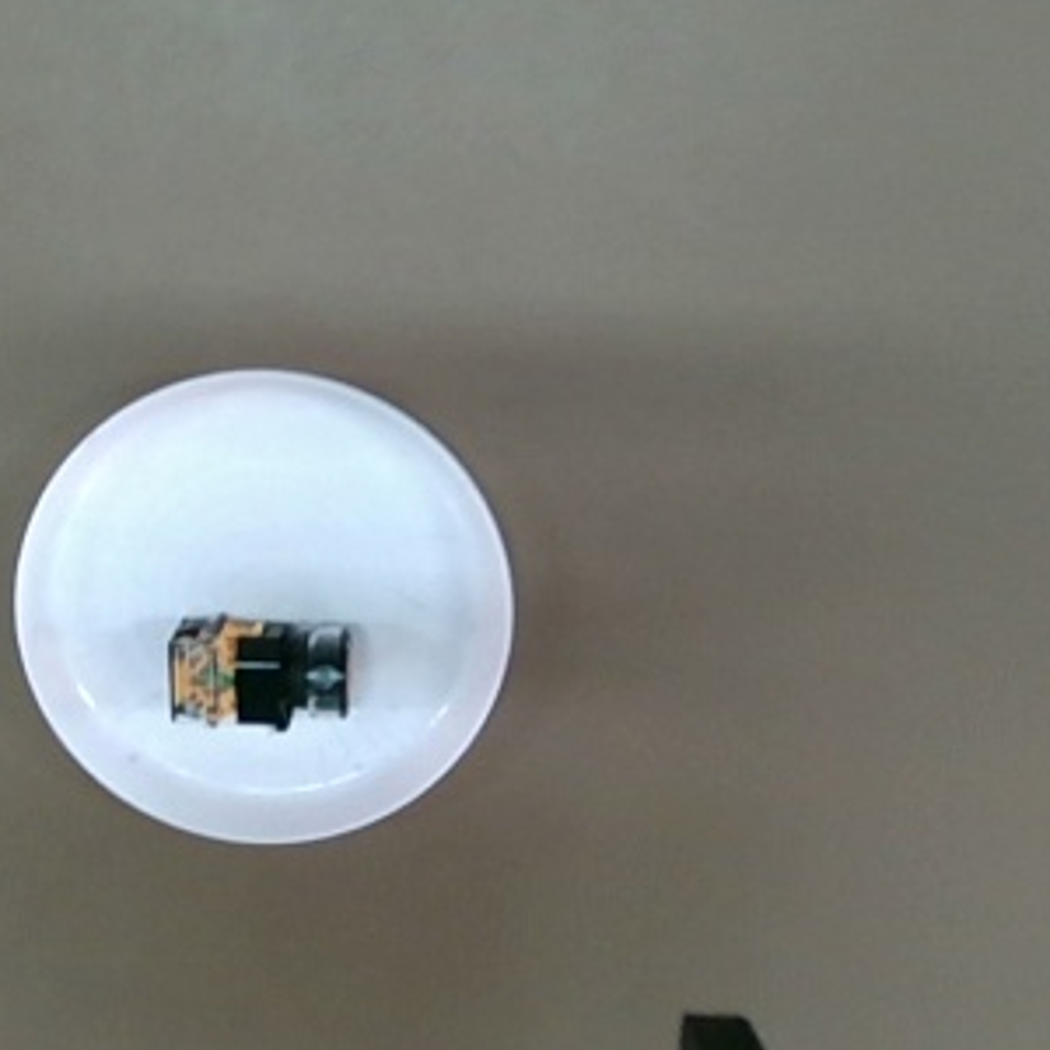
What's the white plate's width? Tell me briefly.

The width of the white plate is 18.4 centimeters.

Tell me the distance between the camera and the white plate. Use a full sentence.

The white plate lies at roughly 50.6 centimeters from the camera.

